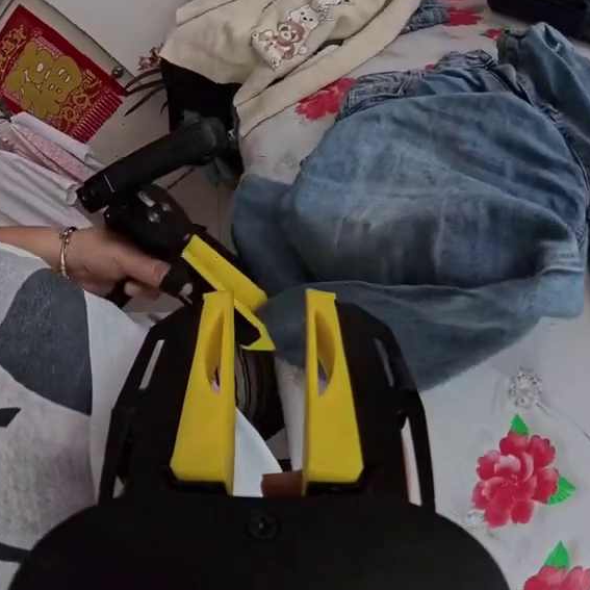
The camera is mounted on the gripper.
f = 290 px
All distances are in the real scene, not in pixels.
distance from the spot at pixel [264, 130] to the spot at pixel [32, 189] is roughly 36.7in
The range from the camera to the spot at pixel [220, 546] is 1.5in.
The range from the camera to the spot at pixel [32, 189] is 30.2in.
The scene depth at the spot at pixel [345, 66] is 20.5in.
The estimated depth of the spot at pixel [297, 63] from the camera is 21.5in.
